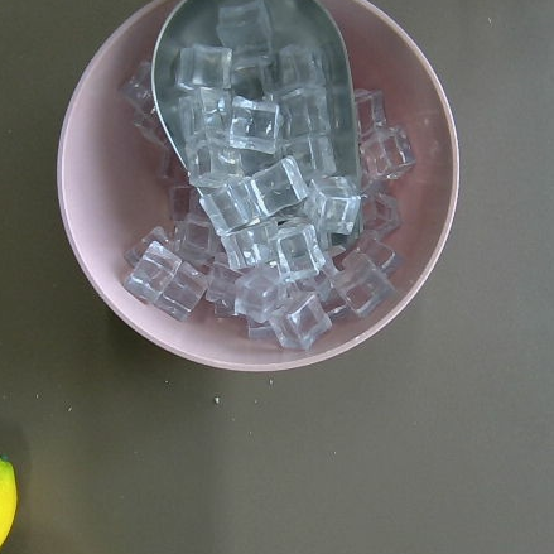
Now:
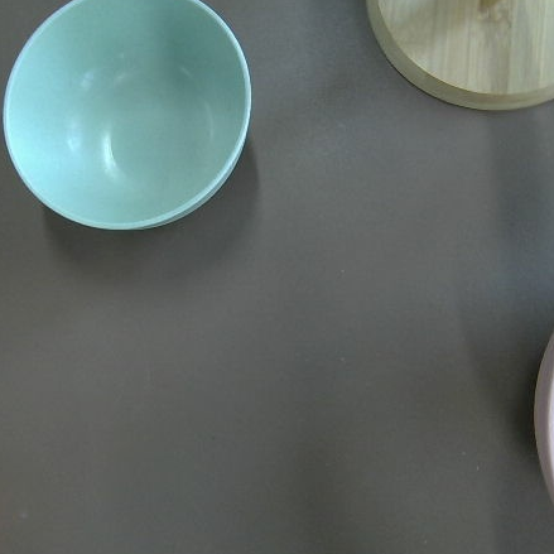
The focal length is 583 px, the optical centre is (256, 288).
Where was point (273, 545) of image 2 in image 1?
out of view
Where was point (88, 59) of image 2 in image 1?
out of view
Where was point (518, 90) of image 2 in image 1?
out of view
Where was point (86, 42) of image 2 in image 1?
out of view
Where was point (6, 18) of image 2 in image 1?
out of view
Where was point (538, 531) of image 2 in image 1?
hidden
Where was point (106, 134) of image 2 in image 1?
out of view
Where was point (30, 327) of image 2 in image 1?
out of view
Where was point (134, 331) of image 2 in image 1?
out of view
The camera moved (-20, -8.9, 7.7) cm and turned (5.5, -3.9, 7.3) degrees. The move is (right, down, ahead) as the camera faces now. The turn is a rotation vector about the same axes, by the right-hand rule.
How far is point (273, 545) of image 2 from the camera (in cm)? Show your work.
Same point in image 1: out of view, so can't triangulate
Depth by eye ≈ 33.3 cm
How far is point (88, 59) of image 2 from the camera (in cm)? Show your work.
Same point in image 1: out of view, so can't triangulate
Depth by eye ≈ 34.6 cm
